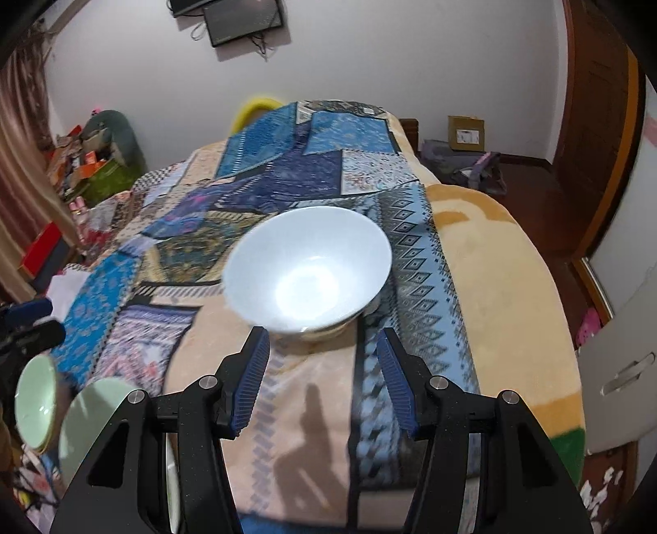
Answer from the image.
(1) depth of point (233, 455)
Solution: 14.6 cm
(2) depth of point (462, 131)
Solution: 102.3 cm
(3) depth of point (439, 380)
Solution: 7.1 cm
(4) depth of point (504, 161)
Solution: 140.4 cm
